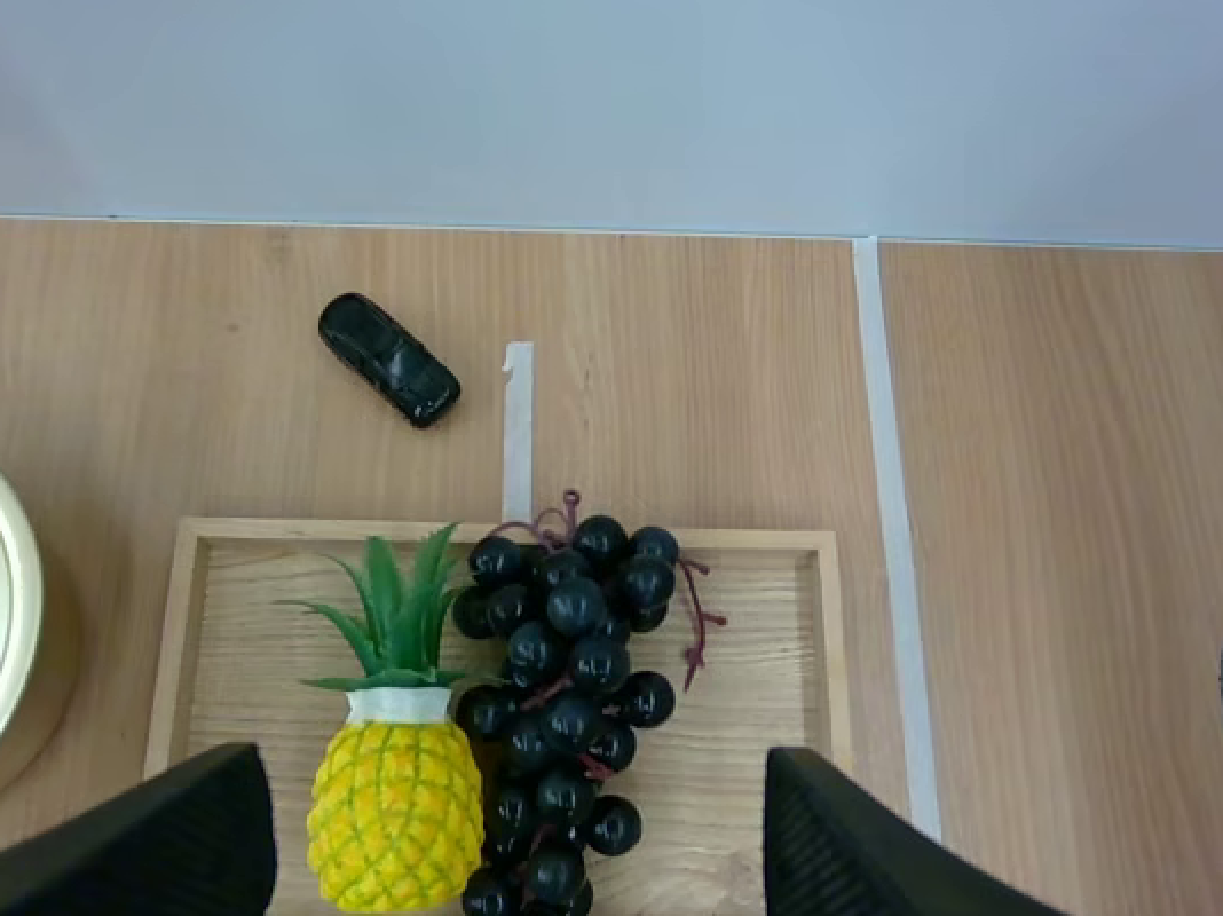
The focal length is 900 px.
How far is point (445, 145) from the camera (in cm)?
36.7
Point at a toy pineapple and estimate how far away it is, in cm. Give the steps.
Pixel: (395, 823)
Edges: (390, 554), (396, 911)
Size in the image = √((396 − 390)² + (911 − 554)²) = 357 px
Real size ≈ 11.8 cm
Distance from the camera = focal length × real size / size in the image = 900 × 11.8 / 357 = 29.7 cm
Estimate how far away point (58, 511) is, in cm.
37.4
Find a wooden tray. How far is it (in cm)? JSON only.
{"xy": [685, 896], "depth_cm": 33.9}
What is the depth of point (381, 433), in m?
0.391
